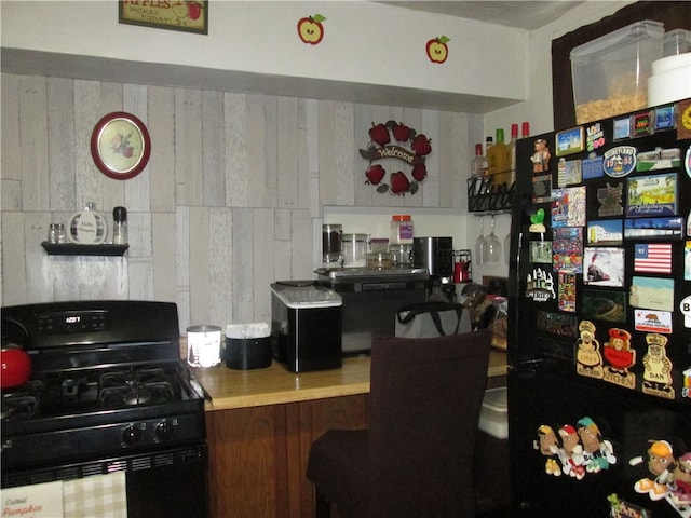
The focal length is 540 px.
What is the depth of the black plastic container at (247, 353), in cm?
210.0
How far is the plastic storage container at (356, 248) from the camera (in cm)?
255.9
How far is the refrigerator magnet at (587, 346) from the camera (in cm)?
145.4
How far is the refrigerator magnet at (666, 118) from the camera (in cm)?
125.7
